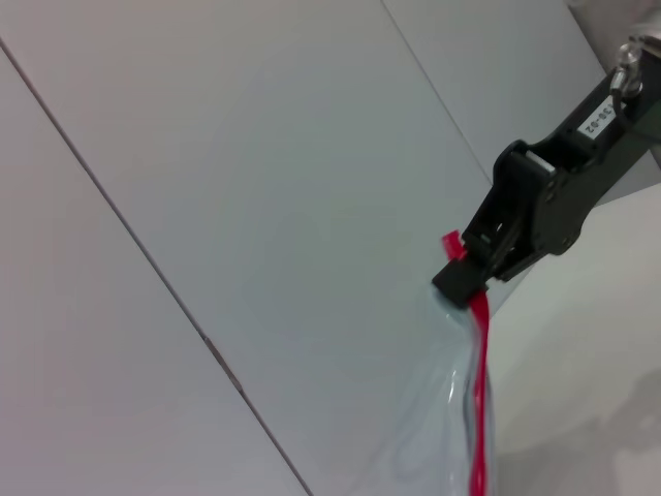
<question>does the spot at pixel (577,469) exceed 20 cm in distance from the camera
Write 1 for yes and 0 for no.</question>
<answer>1</answer>
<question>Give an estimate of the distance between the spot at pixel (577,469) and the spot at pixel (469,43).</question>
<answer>I'd say 48.2 cm.</answer>
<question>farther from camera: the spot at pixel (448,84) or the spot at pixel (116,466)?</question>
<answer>The farther one is the spot at pixel (448,84).</answer>
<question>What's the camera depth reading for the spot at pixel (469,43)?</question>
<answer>That's 73.0 cm.</answer>
